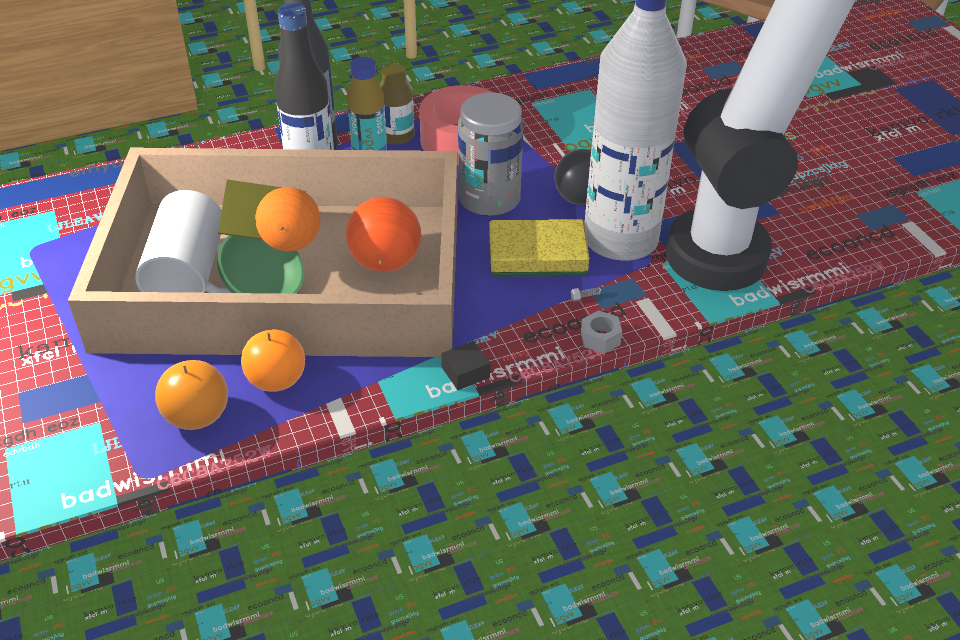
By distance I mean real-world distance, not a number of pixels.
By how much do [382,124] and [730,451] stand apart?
0.879 meters

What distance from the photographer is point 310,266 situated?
4.019ft

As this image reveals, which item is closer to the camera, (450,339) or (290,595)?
(450,339)

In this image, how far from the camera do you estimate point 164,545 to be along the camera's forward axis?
1.696 meters

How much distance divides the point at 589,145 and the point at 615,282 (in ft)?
0.864

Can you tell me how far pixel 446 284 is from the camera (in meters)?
1.098

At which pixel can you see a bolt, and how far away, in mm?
[584,293], 1189 mm

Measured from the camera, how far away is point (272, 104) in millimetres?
2587

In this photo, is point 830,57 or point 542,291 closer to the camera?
point 542,291

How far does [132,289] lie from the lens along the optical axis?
1195mm

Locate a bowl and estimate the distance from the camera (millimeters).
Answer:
(258, 267), 1198 millimeters

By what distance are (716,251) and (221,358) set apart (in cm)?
54.4

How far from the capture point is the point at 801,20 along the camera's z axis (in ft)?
3.328

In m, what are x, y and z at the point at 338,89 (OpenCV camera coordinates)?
(-0.343, -0.559, 2.636)

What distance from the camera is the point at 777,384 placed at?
195.1cm

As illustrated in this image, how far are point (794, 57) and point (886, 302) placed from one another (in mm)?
1199

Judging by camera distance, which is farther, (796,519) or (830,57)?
(796,519)

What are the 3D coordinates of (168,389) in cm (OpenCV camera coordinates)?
(-29.2, 6.5, 101.8)

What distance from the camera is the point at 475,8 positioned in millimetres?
2928
